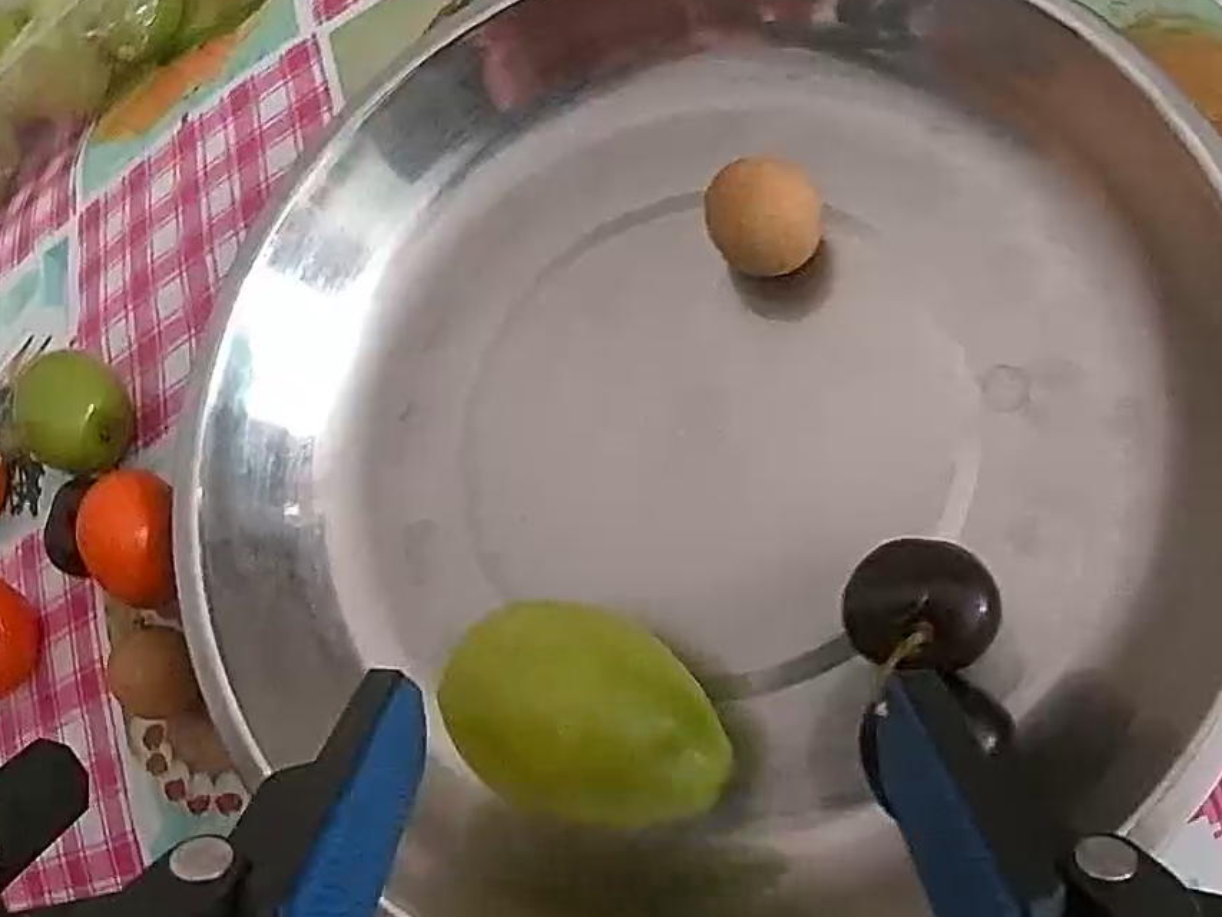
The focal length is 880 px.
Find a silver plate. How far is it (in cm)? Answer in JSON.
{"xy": [1152, 78], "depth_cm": 14.2}
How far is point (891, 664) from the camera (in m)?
0.143
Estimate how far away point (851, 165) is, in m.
0.193
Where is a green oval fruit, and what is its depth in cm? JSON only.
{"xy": [583, 714], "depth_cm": 13.9}
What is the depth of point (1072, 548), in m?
0.155
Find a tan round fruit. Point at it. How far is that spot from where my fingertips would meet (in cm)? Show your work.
Where the fingertips would meet: at (651, 703), depth ≈ 12.9 cm
Tan round fruit: at (761, 214), depth ≈ 17.4 cm
Forward = object depth - fingertip depth = 17.4 - 12.9 = 4.5 cm
Right of the fingertips ≈ 2.3 cm
Down from the fingertips ≈ -8.7 cm
Distance = sqrt(forward^2 + right^2 + down^2) = sqrt(4.5^2 + 2.3^2 + (-8.7)^2) = 10.1 cm
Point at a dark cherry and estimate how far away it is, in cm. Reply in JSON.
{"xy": [921, 601], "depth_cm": 14.1}
